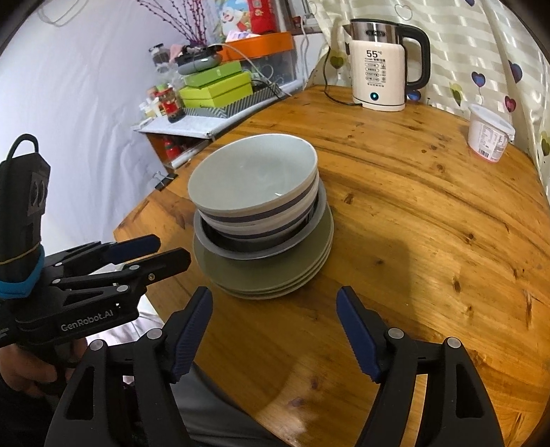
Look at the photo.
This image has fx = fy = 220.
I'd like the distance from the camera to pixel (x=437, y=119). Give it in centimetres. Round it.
38 centimetres
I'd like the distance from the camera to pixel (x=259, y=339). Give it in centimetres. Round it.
18 centimetres
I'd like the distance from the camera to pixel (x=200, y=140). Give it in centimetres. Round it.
106 centimetres
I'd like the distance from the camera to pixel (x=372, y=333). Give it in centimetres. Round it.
7 centimetres
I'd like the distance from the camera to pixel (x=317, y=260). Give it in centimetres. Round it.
19 centimetres
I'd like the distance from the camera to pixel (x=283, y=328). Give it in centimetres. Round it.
18 centimetres
